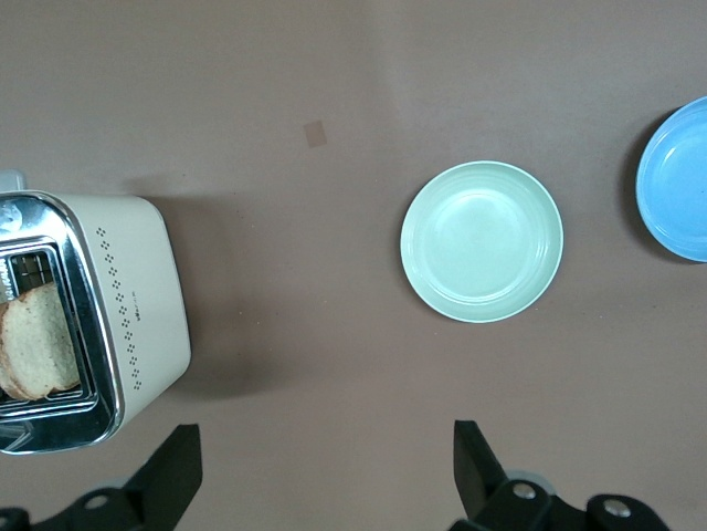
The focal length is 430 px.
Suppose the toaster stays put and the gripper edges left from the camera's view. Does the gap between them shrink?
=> yes
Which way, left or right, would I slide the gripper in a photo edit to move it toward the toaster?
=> left
